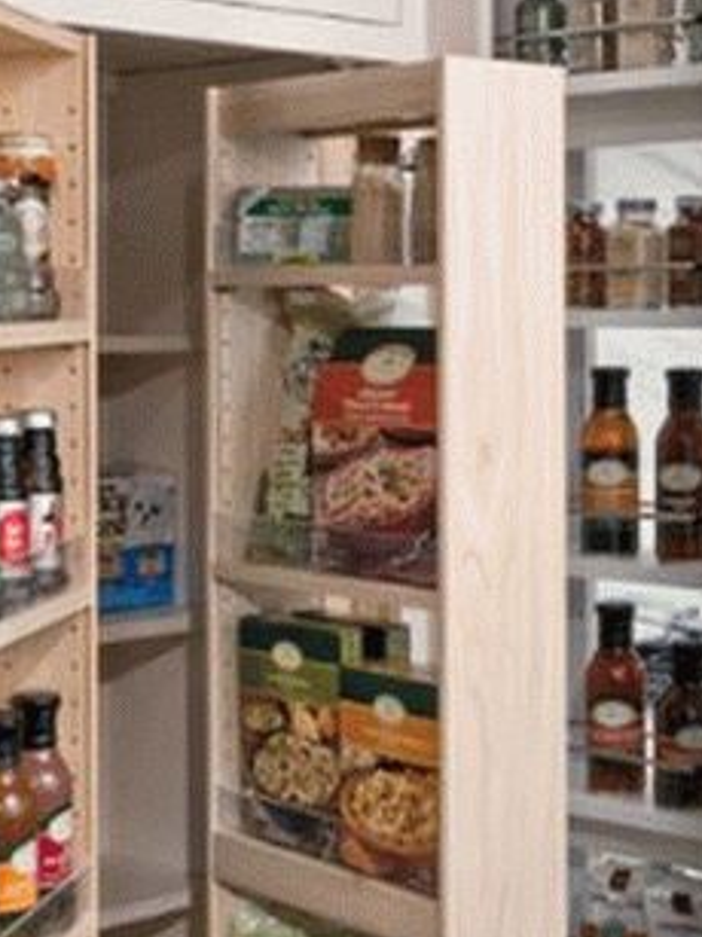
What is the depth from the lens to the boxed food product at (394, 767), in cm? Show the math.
Edge pixels: (389, 670), (387, 883)
Real size across the line of sight ≈ 18.4 cm
Size in pixels = √((389 − 387)² + (883 − 670)²) = 213 px
Focal length ≈ 2280 px
Depth = focal length × real size / size in pixels = 2280 × 18.4 / 213 = 197.0 cm
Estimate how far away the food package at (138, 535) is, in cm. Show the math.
Edge pixels: (139, 468), (138, 616)
Real size across the line of sight ≈ 15.6 cm
Size in pixels = √((139 − 138)² + (616 − 468)²) = 148 px
Depth = focal length × real size / size in pixels = 2280 × 15.6 / 148 = 240.3 cm
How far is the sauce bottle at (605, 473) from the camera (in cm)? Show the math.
Edge pixels: (609, 365), (608, 555)
Real size across the line of sight ≈ 18.9 cm
Size in pixels = √((609 − 608)² + (555 − 365)²) = 190 px
Depth = focal length × real size / size in pixels = 2280 × 18.9 / 190 = 226.8 cm
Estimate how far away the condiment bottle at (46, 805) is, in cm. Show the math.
Edge pixels: (37, 689), (61, 889)
Real size across the line of sight ≈ 16.3 cm
Size in pixels = √((61 − 37)² + (889 − 689)²) = 201 px
Depth = focal length × real size / size in pixels = 2280 × 16.3 / 201 = 184.9 cm
